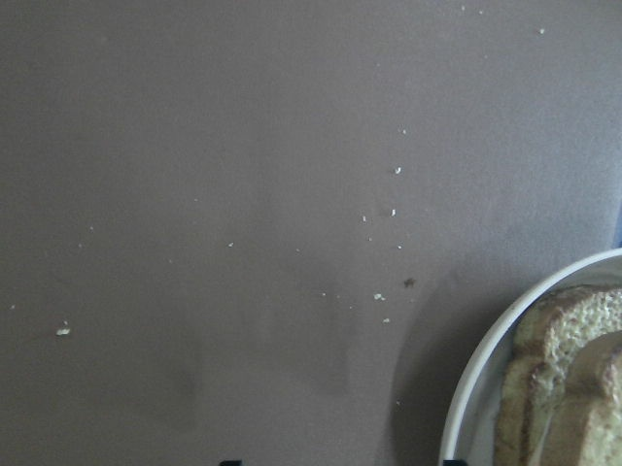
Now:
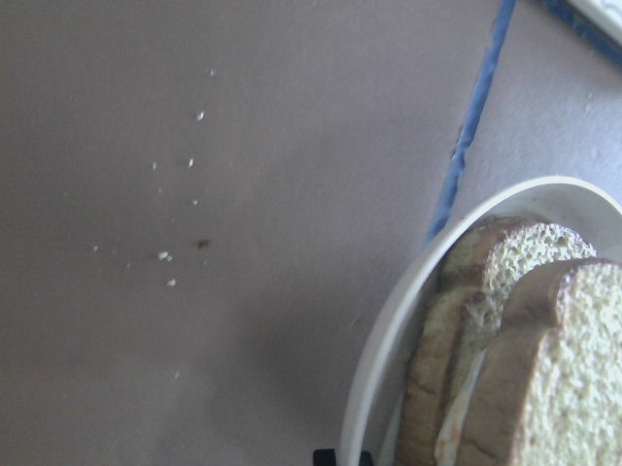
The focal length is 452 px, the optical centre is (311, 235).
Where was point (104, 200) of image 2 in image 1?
[328, 252]
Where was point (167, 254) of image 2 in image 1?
[381, 295]
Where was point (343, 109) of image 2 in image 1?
[520, 146]
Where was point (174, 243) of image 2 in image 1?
[385, 284]
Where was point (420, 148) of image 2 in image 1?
[595, 173]
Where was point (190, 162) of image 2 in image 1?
[393, 212]
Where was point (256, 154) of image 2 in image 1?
[446, 198]
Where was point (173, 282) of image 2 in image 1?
[387, 319]
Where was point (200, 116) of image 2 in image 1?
[398, 170]
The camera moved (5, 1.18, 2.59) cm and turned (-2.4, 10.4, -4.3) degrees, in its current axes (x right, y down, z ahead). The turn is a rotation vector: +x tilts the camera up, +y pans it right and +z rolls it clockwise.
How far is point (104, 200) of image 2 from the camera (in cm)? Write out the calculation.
Match in image 1: (328, 252)
Lens distortion: small
Without the rotation = (328, 252) rotated by (2.4, -10.4, 4.3) degrees = (245, 231)
Parallax in x = 245 - 104 = 141 px
Pixels from centre = 245 - 311 = -66 px
Depth = (focal length · move right - pixels from centre · move ahead) / parallax = (452 · 5 - (-66) · 2.59) / 141 = (2260 - (-170.94)) / 141 = 2430.94 / 141 = 17.2 cm
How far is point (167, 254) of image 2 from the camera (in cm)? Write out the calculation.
Match in image 1: (381, 295)
Lens distortion: small
Without the rotation = (381, 295) rotated by (2.4, -10.4, 4.3) degrees = (294, 277)
Parallax in x = 294 - 167 = 127 px
Pixels from centre = 294 - 311 = -17 px
Depth = (focal length · move right - pixels from centre · move ahead) / parallax = (452 · 5 - (-17) · 2.59) / 127 = (2260 - (-44.03)) / 127 = 2304.03 / 127 = 18.1 cm
